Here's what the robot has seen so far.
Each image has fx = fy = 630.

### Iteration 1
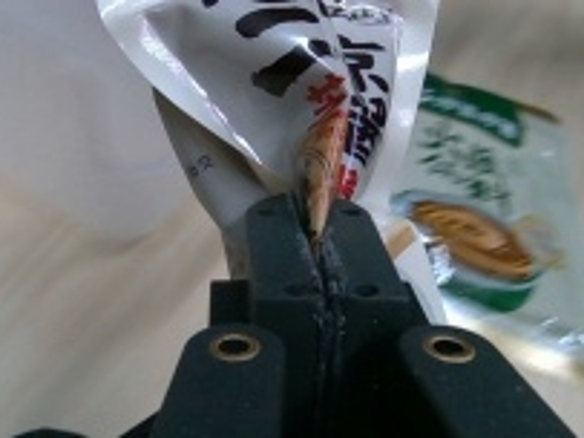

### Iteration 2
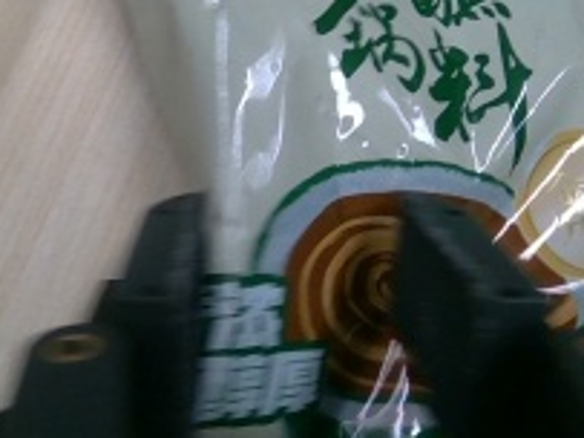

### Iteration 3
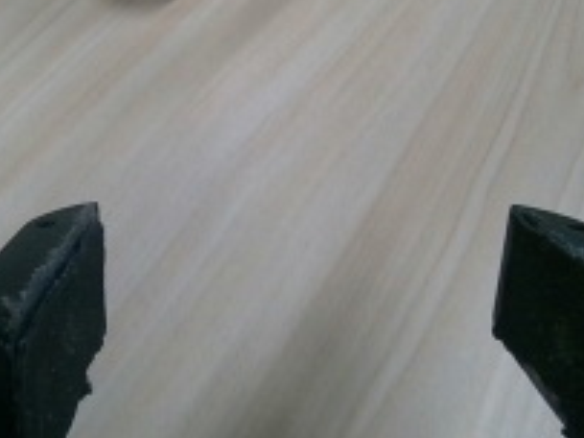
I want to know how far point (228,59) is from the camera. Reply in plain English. That's 7.6 inches.
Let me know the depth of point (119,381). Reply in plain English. Point (119,381) sits about 5.5 inches away.
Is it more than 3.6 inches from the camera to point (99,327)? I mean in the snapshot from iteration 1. Yep.
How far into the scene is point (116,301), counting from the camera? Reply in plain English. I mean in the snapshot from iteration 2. Depth: 2.7 inches.
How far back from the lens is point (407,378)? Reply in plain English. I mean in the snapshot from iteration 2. 3.2 inches or so.
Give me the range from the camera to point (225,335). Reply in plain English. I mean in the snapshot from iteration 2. The depth is 3.0 inches.
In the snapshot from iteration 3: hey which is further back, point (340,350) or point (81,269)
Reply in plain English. Point (340,350) is further.
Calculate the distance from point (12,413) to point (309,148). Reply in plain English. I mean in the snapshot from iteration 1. About 5.5 inches apart.
